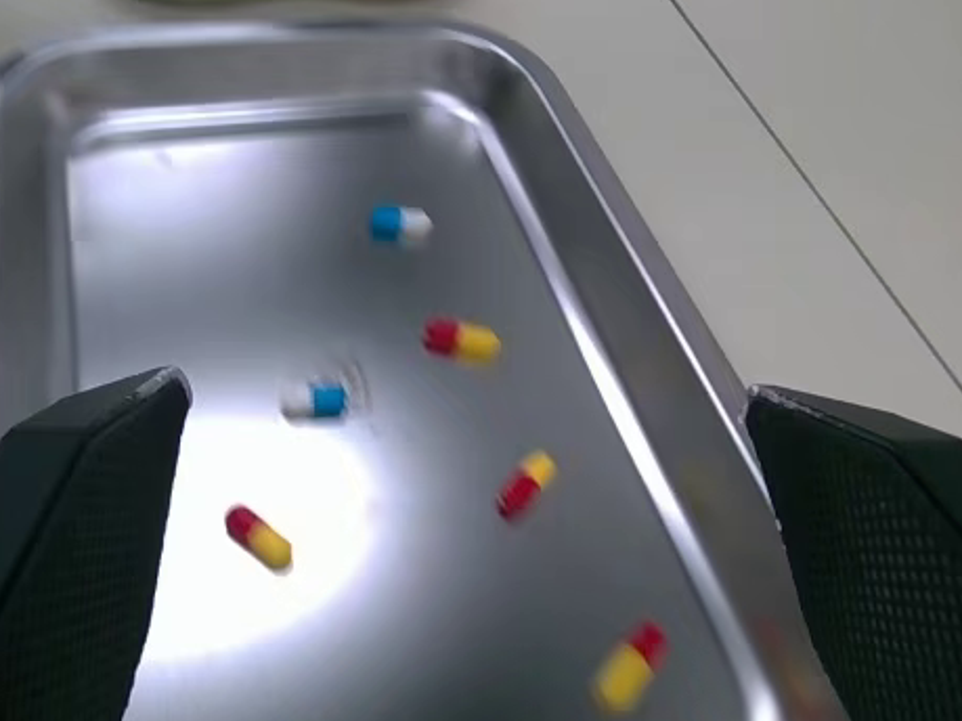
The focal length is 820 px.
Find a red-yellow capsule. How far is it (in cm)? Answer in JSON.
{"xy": [623, 678], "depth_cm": 20.2}
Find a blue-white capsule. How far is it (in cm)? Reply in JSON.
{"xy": [395, 225], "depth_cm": 28.3}
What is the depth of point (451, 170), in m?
0.309
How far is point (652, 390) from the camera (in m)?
0.248
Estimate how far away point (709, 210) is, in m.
0.318
